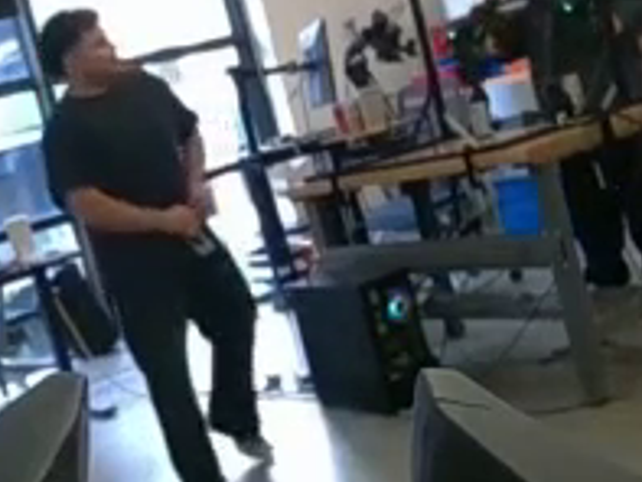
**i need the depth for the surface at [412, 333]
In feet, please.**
I'd estimate 12.2 feet.

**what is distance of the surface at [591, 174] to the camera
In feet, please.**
Estimated at 12.3 feet.

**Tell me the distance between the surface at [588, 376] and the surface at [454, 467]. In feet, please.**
I get 10.8 feet.

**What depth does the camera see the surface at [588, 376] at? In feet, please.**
The camera is 10.8 feet from the surface at [588, 376].

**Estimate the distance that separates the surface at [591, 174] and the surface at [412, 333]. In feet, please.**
Around 2.6 feet, point to point.

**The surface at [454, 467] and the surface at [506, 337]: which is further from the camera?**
The more distant is the surface at [506, 337].

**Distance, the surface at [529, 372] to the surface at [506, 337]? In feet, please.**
The distance is about 1.5 feet.

